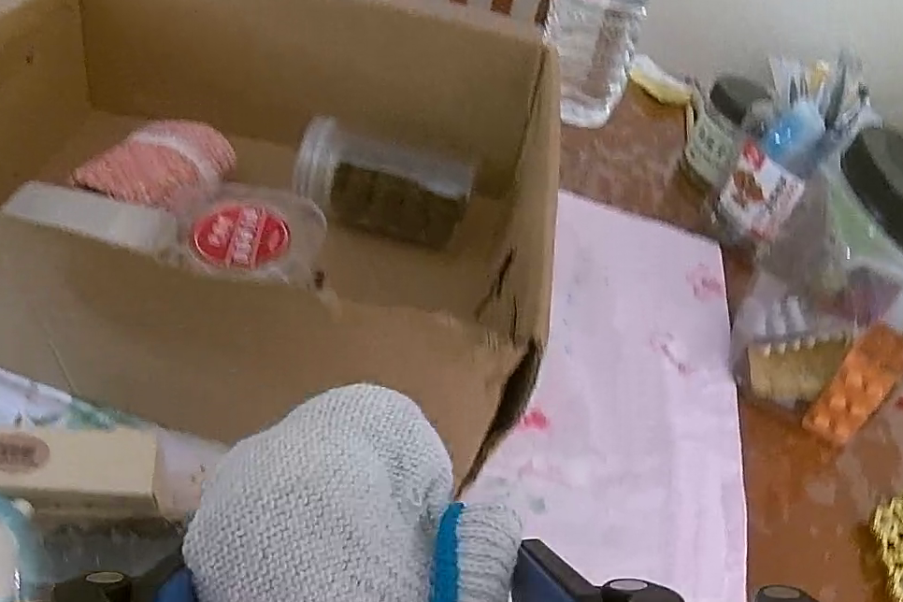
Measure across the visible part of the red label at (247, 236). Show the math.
Physical size ≈ 4.4 cm
Edge pixels: (193, 236), (290, 236)
Apparent size = 290 - 193 = 97 px
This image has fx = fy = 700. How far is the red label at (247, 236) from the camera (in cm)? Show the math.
Depth = focal length * physical size / apparent size = 700 * 4.4 / 97 = 31.8 cm
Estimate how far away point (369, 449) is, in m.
0.130
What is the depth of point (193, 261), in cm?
29.1
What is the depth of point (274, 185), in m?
0.387
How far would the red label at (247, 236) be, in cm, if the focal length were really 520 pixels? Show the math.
Depth = focal length * physical size / apparent size = 520 * 4.4 / 97 = 23.6 cm
